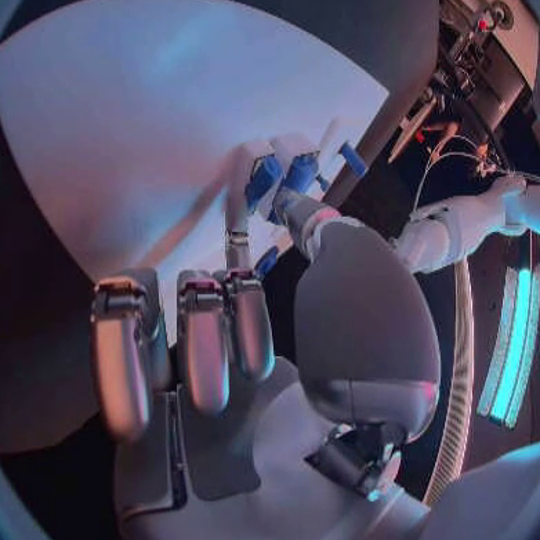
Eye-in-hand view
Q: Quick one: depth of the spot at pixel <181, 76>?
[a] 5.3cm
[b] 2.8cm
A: a
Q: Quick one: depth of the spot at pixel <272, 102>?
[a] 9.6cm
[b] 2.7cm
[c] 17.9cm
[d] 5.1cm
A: a
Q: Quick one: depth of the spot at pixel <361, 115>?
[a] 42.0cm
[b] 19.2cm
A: b
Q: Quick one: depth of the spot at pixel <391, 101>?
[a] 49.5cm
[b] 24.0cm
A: b
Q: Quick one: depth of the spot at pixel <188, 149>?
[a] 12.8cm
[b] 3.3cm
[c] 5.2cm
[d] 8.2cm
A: d
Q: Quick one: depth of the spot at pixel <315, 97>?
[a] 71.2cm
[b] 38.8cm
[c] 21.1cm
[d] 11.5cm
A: d
